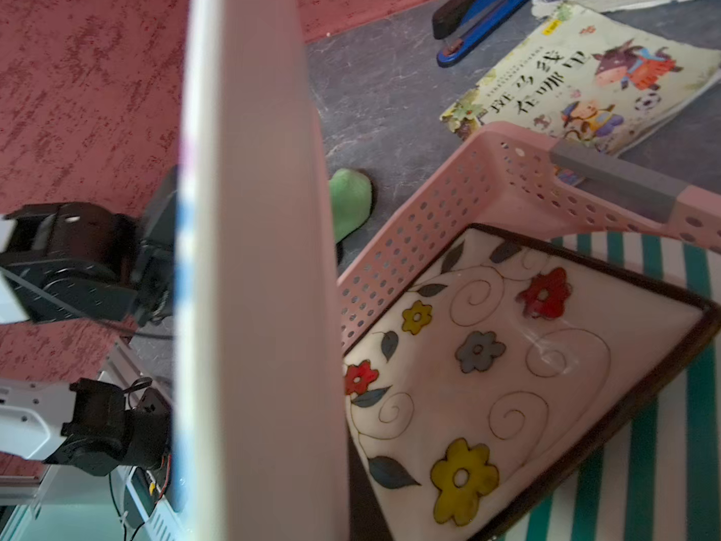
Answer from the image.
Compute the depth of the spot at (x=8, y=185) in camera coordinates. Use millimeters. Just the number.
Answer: 491
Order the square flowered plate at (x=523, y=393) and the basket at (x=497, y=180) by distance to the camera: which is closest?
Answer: square flowered plate
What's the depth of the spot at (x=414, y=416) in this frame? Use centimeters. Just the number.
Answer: 26.9
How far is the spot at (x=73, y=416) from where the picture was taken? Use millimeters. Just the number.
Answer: 341
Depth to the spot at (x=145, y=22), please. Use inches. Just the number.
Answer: 23.8
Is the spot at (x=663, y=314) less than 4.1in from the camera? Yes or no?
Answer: no
